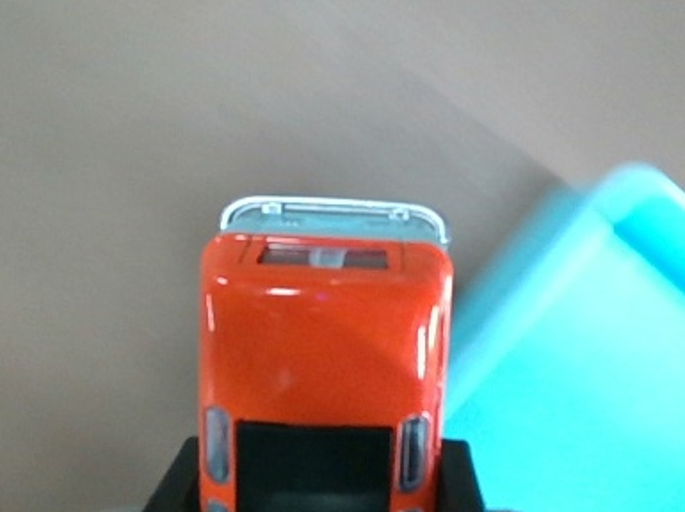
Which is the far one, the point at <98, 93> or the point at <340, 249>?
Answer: The farther one is the point at <98, 93>.
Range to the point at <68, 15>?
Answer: It's about 13.3 inches away.
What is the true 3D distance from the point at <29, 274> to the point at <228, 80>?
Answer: My estimate is 5.6 inches.
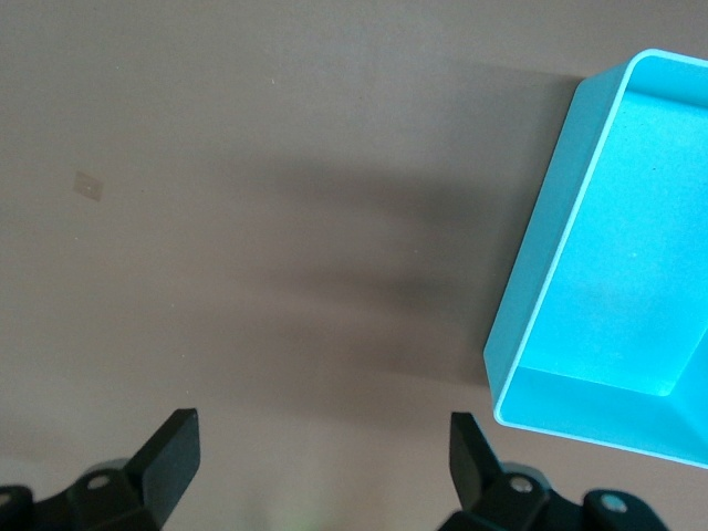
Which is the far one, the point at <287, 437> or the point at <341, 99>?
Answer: The farther one is the point at <287, 437>.
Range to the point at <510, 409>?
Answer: It's about 16.1 inches away.
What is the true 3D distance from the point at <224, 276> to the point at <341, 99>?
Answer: My estimate is 8.9 inches.
